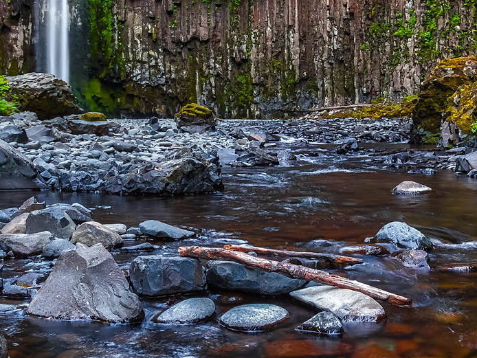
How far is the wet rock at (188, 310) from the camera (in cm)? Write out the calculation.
Edges: (155, 316), (214, 313)
Real size ~ 30.3 cm
Size in pixels = sqrt((214 - 155)**2 + (316 - 313)**2) = 59 px
Focal length ~ 570 px
Depth = focal length * real size / size in pixels = 570 * 30.3 / 59 = 292.7 cm
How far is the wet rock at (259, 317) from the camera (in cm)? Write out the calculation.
Edges: (219, 317), (290, 317)
Real size ~ 35.5 cm
Size in pixels = 290 - 219 = 71 px
Depth = focal length * real size / size in pixels = 570 * 35.5 / 71 = 285.0 cm
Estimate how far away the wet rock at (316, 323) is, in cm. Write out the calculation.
Edges: (296, 326), (343, 331)
Real size ~ 22.9 cm
Size in pixels = sqrt((343 - 296)**2 + (331 - 326)**2) = 47 px
Depth = focal length * real size / size in pixels = 570 * 22.9 / 47 = 277.7 cm
